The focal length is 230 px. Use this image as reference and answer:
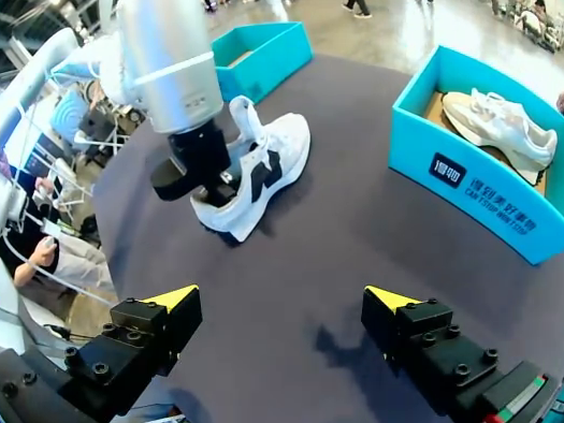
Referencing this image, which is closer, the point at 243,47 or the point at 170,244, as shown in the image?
the point at 170,244

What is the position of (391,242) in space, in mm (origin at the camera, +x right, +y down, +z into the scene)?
(174, 49, 329)

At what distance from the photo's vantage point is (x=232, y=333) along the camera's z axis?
13.59 inches

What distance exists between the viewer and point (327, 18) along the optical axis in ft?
8.320

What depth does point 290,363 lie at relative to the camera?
0.971 feet

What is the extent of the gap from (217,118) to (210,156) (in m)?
0.414

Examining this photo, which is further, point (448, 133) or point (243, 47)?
point (243, 47)

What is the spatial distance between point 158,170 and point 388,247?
0.366 m

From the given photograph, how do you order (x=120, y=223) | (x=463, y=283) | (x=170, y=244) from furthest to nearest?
(x=120, y=223)
(x=170, y=244)
(x=463, y=283)

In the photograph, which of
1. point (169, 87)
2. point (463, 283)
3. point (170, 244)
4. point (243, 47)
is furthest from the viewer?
point (243, 47)

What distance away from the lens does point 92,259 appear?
94.5 cm

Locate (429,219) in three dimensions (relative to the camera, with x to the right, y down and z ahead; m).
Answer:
(0.245, 0.014, 0.320)

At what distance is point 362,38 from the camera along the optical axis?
2001 mm

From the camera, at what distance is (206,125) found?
256mm

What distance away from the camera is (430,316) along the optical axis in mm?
64

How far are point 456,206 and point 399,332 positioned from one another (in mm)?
354

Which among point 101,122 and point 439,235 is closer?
point 439,235

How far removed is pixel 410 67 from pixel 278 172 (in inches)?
84.18

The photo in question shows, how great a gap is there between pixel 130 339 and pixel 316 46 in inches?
114.63

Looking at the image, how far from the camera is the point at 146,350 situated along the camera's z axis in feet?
0.180

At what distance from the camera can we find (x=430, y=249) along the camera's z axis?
0.984ft

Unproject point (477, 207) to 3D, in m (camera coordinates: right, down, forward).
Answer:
(0.314, -0.005, 0.263)

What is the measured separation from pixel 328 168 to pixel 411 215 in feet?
0.594
